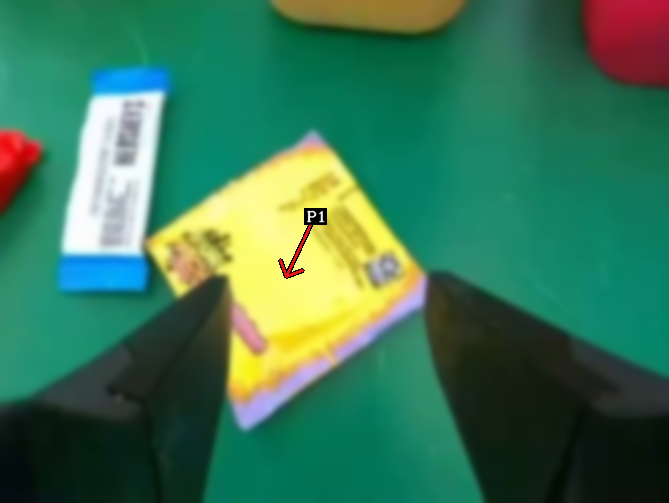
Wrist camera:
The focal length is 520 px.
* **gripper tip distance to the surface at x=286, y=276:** 6.4 cm
